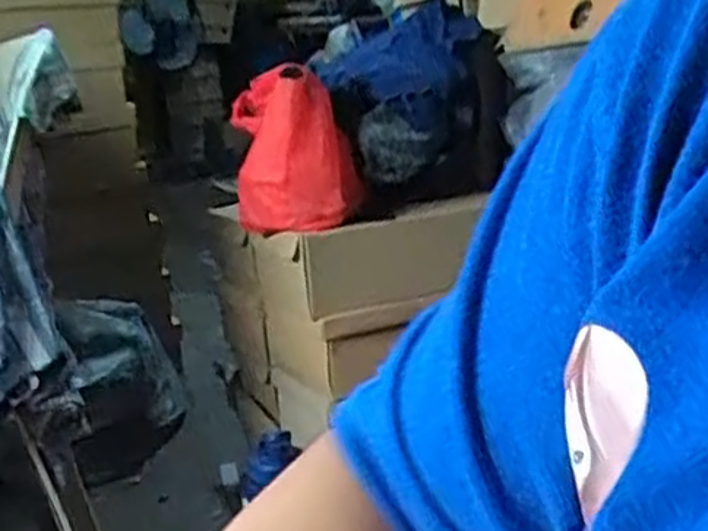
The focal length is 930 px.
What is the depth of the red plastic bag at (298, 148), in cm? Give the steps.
Opposite edges: (298, 64), (298, 232)
Real size ~ 20.7 cm
Size in pixels = 232 - 64 = 168 px
Depth = focal length * real size / size in pixels = 930 * 20.7 / 168 = 114.6 cm
